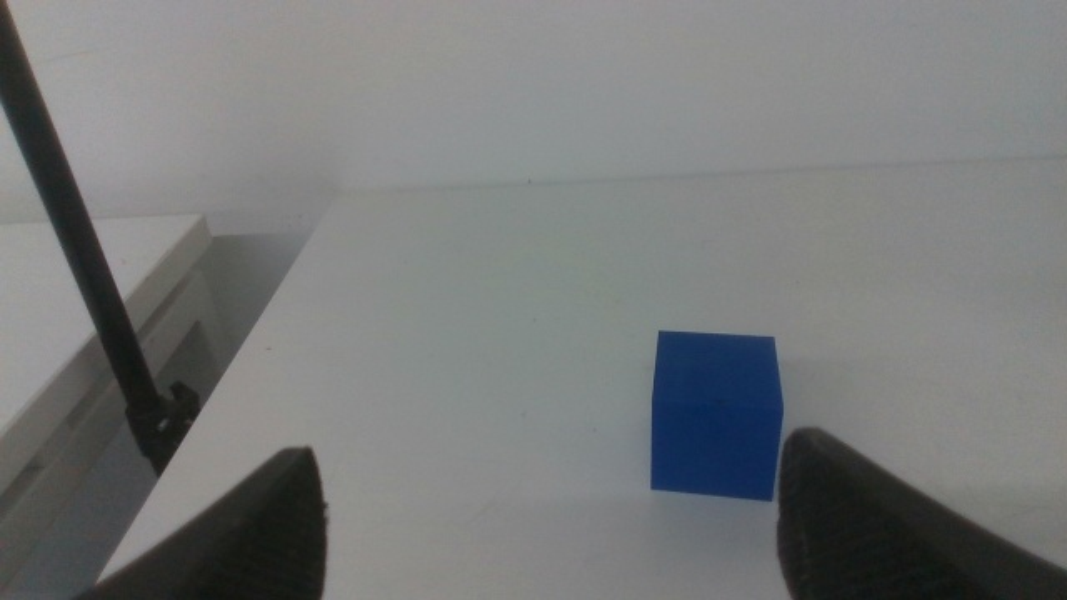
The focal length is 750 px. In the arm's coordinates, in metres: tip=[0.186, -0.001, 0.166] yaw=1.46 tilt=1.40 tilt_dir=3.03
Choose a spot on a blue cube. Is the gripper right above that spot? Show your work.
Blue cube: at (717, 414)
Spot straight below the gripper: below the image
Gap right in the image ~ 0.066 m
Gap up in the image ~ 0.149 m
Image right, in the arm's axes = (cos(yaw), sin(yaw)) = (cos(1.46), sin(1.46)) = (0.111, 0.994)
Image up, in the arm's axes = (-sin(yaw), cos(yaw)) = (-0.994, 0.111)
Move = gap right * image right + gap up * image up = 0.066 * (0.111, 0.994) + 0.149 * (-0.994, 0.111) = (-0.141, 0.082) m
Target = tip + move = (0.186, -0.001) + (-0.141, 0.082) = (0.045, 0.081) m
Distance to move = sqrt((-0.141)**2 + 0.082**2) = 0.163 m
Lined up (within 0.02 m)? 0.163 >= 0.02, so no
